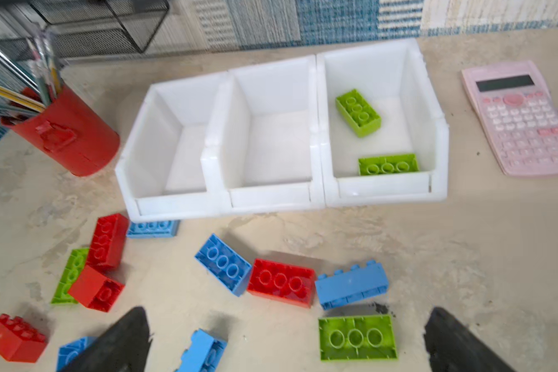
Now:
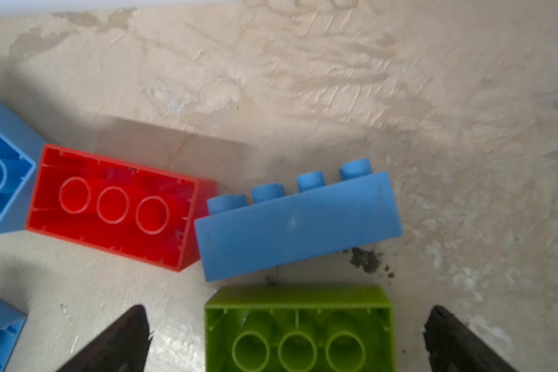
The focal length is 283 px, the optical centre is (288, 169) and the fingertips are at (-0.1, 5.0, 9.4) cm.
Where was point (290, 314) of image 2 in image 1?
[351, 321]
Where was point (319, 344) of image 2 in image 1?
[364, 334]
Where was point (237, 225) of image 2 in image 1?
[330, 281]
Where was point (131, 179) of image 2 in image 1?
[287, 270]
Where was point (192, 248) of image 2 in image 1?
[313, 293]
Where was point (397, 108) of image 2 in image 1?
[387, 244]
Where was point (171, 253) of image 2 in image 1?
[304, 299]
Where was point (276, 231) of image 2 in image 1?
[344, 283]
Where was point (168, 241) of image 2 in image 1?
[302, 294]
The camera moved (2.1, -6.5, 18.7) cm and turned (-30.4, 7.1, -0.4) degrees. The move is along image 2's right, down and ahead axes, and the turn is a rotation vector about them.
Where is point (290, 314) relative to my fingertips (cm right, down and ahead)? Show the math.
Match in image 1: (351, 321)
Lens distortion: small
Corrected for the turn = (351, 321) rotated by (30.4, -7.1, 0.4) degrees = (309, 157)
Parallax in y = 157 - 314 = -157 px
Pixels from centre = 157 - 169 = -12 px
Depth = (focal length * move down - pixels from centre * move ahead) / parallax = (283 * (-6.5) - (-12) * 18.7) / (-157) = (-1839.5 - (-224.4)) / (-157) = -1615.1 / (-157) = 10.3 cm
Right of the camera ≈ 0.1 cm
Down from the camera ≈ 5.0 cm
Offset = (right, down, depth) - fingertips = (0.1, 5.0, 10.3) - (-0.1, 5.0, 9.4) = (0.2, 0.0, 0.9) cm
Is that point where the fingertips would close? maybe
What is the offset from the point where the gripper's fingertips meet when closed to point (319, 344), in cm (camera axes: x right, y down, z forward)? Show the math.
Match in image 1: (364, 334)
Lens distortion: small
Corrected for the turn = (364, 334) rotated by (30.4, -7.1, 0.4) degrees = (319, 167)
Parallax in y = 167 - 344 = -177 px
Pixels from centre = 167 - 169 = -2 px
Depth = (focal length * move down - pixels from centre * move ahead) / parallax = (283 * (-6.5) - (-2) * 18.7) / (-177) = (-1839.5 - (-37.4)) / (-177) = -1802.1 / (-177) = 10.2 cm
Right of the camera ≈ 1.1 cm
Down from the camera ≈ 5.9 cm
Offset = (right, down, depth) - fingertips = (1.1, 5.9, 10.2) - (-0.1, 5.0, 9.4) = (1.2, 0.9, 0.8) cm
Is that point where the fingertips would close? maybe
